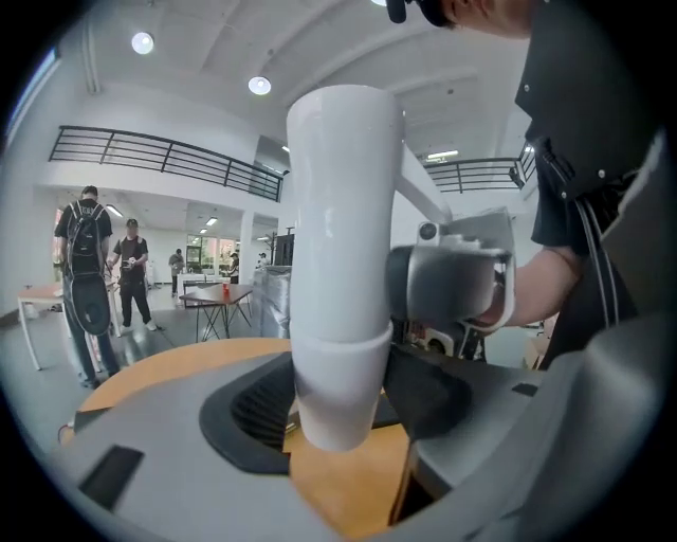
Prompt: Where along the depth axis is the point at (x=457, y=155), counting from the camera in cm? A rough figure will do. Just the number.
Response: 544

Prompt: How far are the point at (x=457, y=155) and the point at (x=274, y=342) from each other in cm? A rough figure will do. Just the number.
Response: 942

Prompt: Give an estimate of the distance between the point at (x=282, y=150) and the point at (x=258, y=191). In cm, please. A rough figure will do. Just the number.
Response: 283

